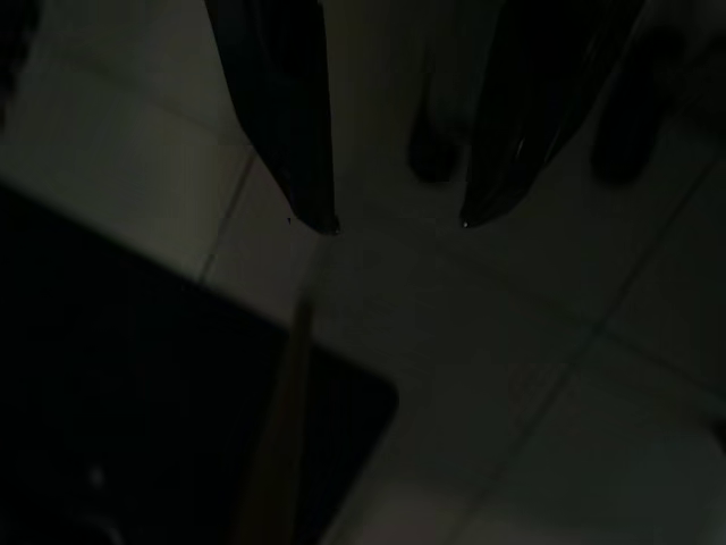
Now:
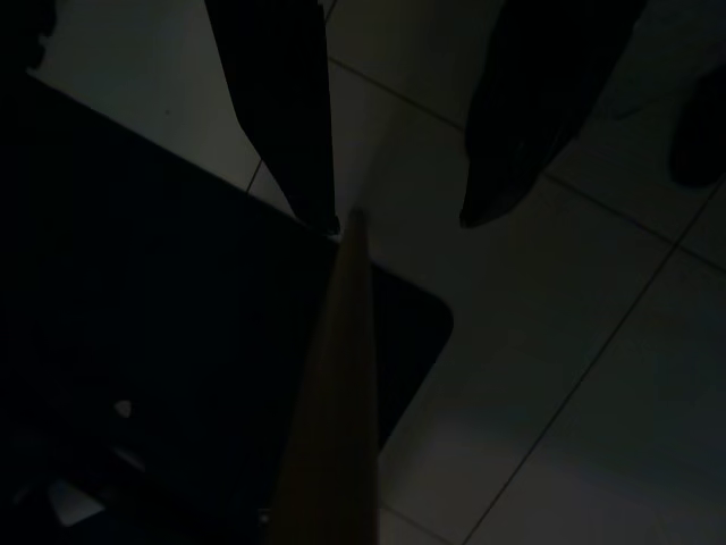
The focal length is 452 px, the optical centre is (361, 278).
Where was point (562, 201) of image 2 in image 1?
[492, 292]
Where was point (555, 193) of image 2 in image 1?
[486, 285]
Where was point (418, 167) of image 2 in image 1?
[358, 260]
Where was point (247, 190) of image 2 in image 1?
[202, 278]
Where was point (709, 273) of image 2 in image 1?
[625, 355]
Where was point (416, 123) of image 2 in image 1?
[355, 219]
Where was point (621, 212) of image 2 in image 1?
[546, 302]
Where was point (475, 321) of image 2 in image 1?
[417, 399]
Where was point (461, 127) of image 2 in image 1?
[397, 224]
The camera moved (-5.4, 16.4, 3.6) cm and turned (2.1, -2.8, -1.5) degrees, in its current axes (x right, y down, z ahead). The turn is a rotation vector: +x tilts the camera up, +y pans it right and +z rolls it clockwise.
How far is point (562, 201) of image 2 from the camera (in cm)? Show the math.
Same point in image 1: (492, 292)
Lens distortion: small
Without the rotation = (492, 292) rotated by (-2.1, 2.8, 1.5) degrees = (516, 313)
Disparity in y = 313 - 201 = 112 px
Pixels from centre = 313 - 278 = 35 px
Depth = (focal length * move down - pixels from centre * move ahead) / disparity = (452 * 16.4 - 35 * 3.6) / 112 = (7412.8 - 126) / 112 = 7286.8 / 112 = 65.1 cm
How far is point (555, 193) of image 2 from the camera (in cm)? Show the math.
Same point in image 1: (486, 285)
Lens distortion: small
Without the rotation = (486, 285) rotated by (-2.1, 2.8, 1.5) degrees = (510, 305)
Disparity in y = 305 - 193 = 112 px
Pixels from centre = 305 - 278 = 27 px
Depth = (focal length * move down - pixels from centre * move ahead) / disparity = (452 * 16.4 - 27 * 3.6) / 112 = (7412.8 - 97.2) / 112 = 7315.6 / 112 = 65.3 cm
